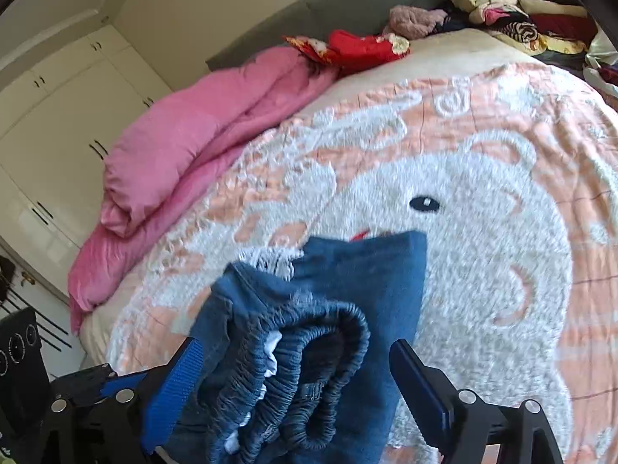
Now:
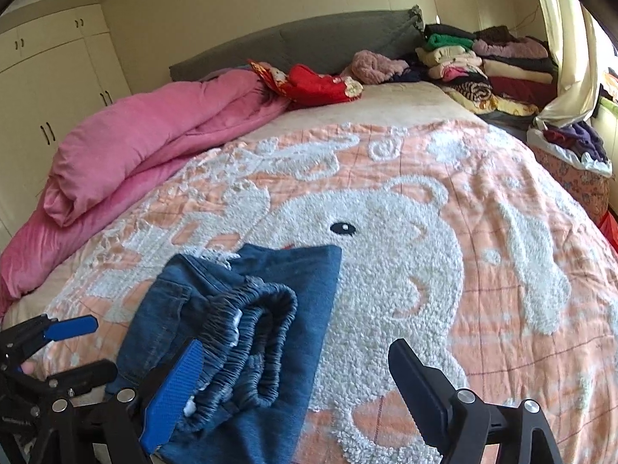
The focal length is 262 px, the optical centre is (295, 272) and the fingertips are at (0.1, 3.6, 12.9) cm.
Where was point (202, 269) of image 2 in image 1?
[250, 280]
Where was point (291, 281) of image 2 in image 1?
[366, 283]
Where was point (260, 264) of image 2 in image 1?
[328, 262]
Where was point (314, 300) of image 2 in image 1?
[396, 309]
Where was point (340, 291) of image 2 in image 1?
[429, 292]
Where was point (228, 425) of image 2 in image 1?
out of view
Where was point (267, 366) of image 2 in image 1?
[327, 397]
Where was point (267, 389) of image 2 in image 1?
[324, 426]
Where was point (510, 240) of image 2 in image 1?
[614, 209]
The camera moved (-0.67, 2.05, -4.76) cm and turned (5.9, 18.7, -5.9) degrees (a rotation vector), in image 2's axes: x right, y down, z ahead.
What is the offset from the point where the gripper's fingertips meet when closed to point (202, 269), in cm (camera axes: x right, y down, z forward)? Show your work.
Same point in image 1: (250, 280)
Lens distortion: too large to triangulate
Depth by eye ≈ 23.1 cm
Right of the camera ≈ -8.6 cm
Down from the camera ≈ -0.3 cm
From the fingertips = (right, down, depth) - fingertips = (-8.6, -0.3, 23.1) - (0.1, 3.6, 12.9) = (-8.7, -3.9, 10.2) cm
If I closed now, would that point be between the fingertips? no
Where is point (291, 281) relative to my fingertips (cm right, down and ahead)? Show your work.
Same point in image 1: (366, 283)
Lens distortion: small
Without the rotation = (366, 283) rotated by (-5.9, -18.7, 5.9) degrees = (276, 312)
Parallax in y = 312 - 281 = 31 px
Pixels from centre = 312 - 272 = 40 px
Depth = (focal length · move down - pixels from centre · move ahead) / parallax = (262 · 2.05 - 40 · (-4.76)) / 31 = (537.1 - (-190.4)) / 31 = 727.5 / 31 = 23.5 cm
Right of the camera = (x - centre x) · depth / focal length = (291 - 295) · 23.5 / 262 = -0.4 cm
Down from the camera = (y - centre y) · depth / focal length = (281 - 272) · 23.5 / 262 = 0.8 cm
From the fingertips = (right, down, depth) - fingertips = (-0.4, 0.8, 23.5) - (0.1, 3.6, 12.9) = (-0.5, -2.8, 10.6) cm
If I closed now, would that point be between the fingertips? no
